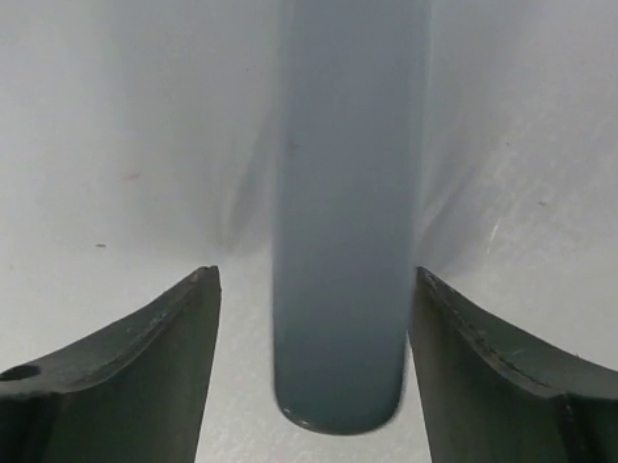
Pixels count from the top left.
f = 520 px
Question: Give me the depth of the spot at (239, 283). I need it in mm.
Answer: ~160 millimetres.

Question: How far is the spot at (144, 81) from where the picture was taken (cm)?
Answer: ~13.7 centimetres.

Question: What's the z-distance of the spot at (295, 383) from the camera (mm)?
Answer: ~114 millimetres.

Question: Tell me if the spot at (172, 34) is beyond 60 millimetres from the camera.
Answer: Yes.

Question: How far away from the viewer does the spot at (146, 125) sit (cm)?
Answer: ~14.2 centimetres.

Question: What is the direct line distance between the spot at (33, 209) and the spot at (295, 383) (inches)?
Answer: ~4.0 inches.

